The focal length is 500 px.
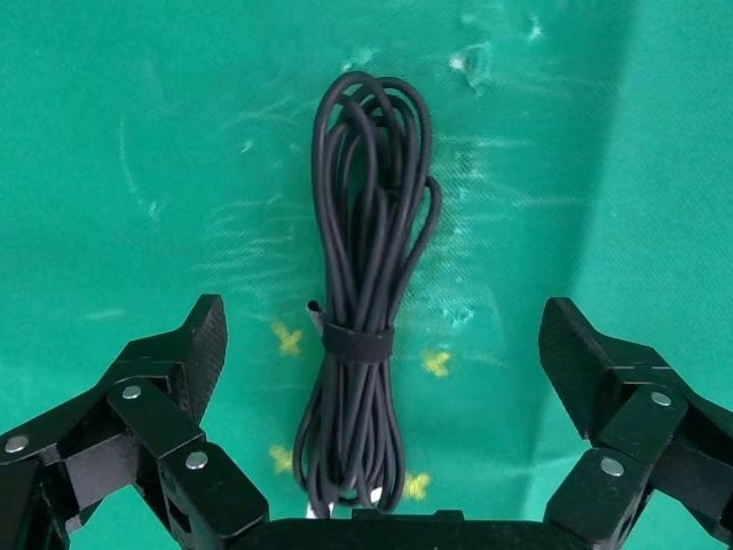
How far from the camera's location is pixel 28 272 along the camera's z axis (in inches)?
8.75

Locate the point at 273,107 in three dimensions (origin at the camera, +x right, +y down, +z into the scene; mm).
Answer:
(-36, -65, 192)

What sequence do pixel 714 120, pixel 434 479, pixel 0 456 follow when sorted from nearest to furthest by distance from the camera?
pixel 0 456 → pixel 714 120 → pixel 434 479

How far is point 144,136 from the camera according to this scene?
201 millimetres

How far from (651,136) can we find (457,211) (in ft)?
0.238

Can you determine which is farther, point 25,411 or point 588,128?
point 25,411

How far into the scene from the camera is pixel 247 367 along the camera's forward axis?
0.727 ft

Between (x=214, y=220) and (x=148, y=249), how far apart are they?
3.4 centimetres

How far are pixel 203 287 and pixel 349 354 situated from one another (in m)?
0.076

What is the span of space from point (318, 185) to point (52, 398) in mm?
177

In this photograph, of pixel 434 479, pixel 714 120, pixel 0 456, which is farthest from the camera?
pixel 434 479

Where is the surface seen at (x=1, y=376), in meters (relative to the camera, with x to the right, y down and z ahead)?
(-0.179, 0.050, 0.238)

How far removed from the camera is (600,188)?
0.186 meters

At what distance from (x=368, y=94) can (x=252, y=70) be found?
0.049 metres

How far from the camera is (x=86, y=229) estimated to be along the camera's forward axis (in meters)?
0.214

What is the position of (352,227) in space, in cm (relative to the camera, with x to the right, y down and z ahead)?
(-0.5, -1.8, 18.5)

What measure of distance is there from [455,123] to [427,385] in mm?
108

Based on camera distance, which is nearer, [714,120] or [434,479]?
[714,120]

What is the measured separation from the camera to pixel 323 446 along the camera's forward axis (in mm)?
199

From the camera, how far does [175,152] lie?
201 mm

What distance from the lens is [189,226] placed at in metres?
0.208

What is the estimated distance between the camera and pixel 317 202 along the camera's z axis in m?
0.177
